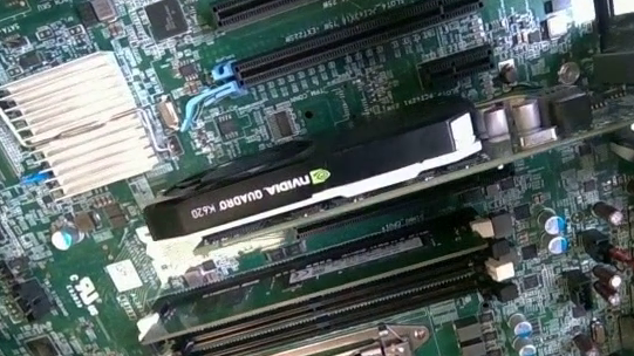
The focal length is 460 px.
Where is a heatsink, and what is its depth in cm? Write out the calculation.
Pixel: (75, 114)
Opposite edges: (55, 66), (98, 188)
Span in pixels = √((98 − 55)² + (188 − 66)²) = 129 px
Actual span ≈ 4.5 cm
Depth = focal length × actual span ÷ span in pixels = 460 × 4.5 ÷ 129 = 16.0 cm
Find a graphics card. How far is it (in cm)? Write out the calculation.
Pixel: (384, 150)
Opposite edges: (147, 220), (472, 125)
Span in pixels = √((472 − 147)² + (220 − 125)²) = 339 px
Actual span ≈ 8.8 cm
Depth = focal length × actual span ÷ span in pixels = 460 × 8.8 ÷ 339 = 11.9 cm
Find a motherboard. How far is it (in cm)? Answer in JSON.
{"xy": [135, 73], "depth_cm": 17.2}
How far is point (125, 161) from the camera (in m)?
0.173
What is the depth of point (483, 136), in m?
0.134
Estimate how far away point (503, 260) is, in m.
0.185
